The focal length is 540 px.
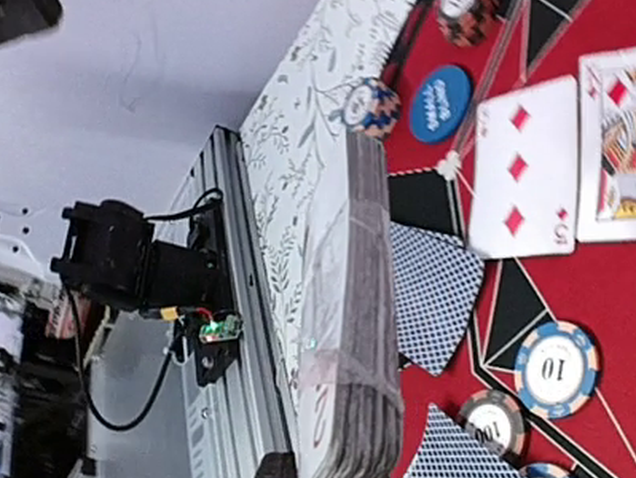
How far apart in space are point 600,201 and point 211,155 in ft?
1.685

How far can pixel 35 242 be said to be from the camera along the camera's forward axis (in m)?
0.420

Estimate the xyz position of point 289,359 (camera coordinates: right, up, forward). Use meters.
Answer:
(-0.020, -0.085, 0.380)

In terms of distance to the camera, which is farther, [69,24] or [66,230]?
[69,24]

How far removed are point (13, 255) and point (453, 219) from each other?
35.5 centimetres

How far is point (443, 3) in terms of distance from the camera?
0.299 meters

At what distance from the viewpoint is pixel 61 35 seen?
52.9cm

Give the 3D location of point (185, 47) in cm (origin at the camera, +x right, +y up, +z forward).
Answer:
(-15.0, 21.4, 57.3)

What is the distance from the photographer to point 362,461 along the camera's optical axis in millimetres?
70

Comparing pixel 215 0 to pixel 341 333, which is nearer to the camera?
pixel 341 333

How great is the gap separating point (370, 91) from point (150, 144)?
1.333 feet

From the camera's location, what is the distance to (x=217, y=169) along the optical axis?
0.611m

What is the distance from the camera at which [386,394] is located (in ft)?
0.249

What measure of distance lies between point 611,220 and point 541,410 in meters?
0.081

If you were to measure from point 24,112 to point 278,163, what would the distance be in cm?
34.9

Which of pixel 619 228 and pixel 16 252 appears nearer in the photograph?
pixel 619 228

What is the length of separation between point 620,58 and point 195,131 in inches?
21.25

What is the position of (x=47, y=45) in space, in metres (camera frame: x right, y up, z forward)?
(-0.306, 0.213, 0.531)

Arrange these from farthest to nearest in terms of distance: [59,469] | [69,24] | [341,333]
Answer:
[59,469] > [69,24] > [341,333]

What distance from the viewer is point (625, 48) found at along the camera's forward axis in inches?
8.05

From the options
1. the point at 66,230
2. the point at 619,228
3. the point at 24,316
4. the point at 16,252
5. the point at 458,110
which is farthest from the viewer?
the point at 24,316

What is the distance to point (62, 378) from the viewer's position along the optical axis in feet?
10.577

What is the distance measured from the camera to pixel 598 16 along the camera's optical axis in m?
0.220
